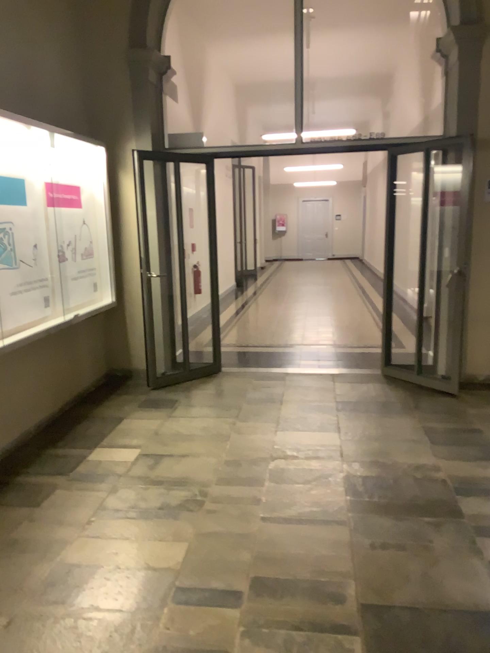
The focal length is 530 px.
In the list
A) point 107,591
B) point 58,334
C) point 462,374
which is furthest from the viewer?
point 462,374

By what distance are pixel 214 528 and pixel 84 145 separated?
311cm

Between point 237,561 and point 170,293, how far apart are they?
117 inches

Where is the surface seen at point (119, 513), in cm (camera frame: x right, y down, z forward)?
(-66, 104, 286)

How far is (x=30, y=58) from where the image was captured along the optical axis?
373cm

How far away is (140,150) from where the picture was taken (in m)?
4.60

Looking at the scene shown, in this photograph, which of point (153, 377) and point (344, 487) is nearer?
point (344, 487)

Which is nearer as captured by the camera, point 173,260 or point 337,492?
point 337,492

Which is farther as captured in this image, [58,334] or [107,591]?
[58,334]

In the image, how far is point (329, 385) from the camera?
490 centimetres

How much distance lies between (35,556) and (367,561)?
1.53 m

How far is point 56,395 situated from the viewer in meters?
4.14

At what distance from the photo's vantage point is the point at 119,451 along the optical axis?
3623 millimetres

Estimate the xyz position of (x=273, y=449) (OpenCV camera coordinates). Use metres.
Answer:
(0.20, 0.87, 3.58)

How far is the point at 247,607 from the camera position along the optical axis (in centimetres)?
213

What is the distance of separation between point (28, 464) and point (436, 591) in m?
2.58

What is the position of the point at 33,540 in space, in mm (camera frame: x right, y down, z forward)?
(-1037, 1090, 2629)

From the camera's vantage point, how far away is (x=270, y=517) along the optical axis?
2.76 m

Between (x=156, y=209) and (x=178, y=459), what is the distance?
7.29 feet

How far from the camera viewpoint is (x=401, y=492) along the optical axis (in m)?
2.97

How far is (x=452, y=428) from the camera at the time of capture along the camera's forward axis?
12.6 ft

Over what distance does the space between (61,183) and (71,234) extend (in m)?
0.39

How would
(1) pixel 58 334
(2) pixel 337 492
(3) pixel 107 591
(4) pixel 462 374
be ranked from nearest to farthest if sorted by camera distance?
1. (3) pixel 107 591
2. (2) pixel 337 492
3. (1) pixel 58 334
4. (4) pixel 462 374
